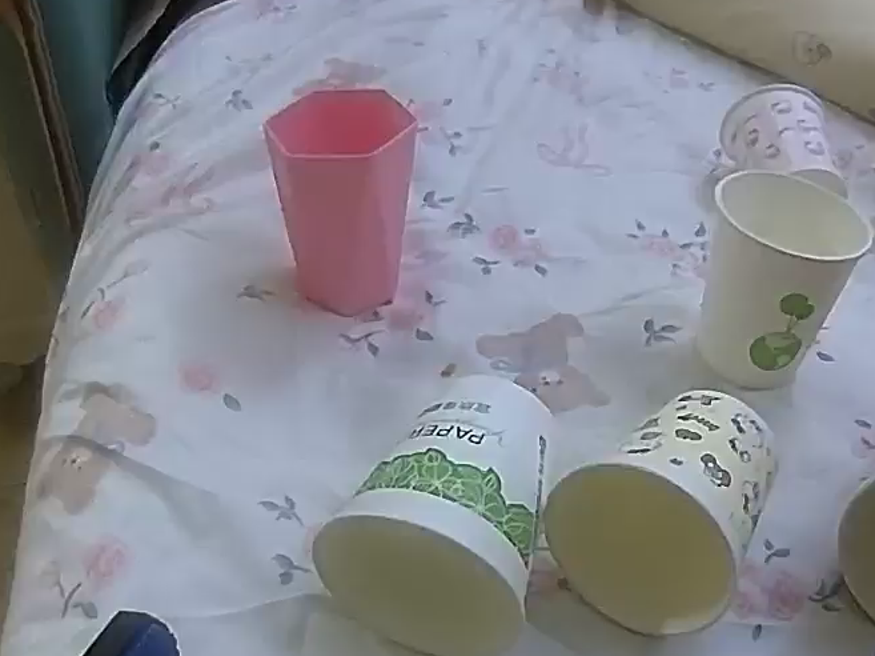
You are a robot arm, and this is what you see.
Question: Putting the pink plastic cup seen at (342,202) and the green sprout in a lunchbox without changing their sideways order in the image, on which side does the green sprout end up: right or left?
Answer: right

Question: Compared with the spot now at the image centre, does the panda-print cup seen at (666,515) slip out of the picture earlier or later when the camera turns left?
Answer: earlier

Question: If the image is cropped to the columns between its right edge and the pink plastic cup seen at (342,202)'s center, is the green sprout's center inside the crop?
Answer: yes

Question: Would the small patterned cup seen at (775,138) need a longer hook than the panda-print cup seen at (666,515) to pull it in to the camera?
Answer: yes

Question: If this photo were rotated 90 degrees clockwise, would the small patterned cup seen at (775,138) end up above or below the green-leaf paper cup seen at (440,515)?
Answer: below

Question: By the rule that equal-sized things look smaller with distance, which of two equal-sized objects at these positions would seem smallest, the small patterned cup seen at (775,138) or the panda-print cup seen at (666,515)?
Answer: the small patterned cup

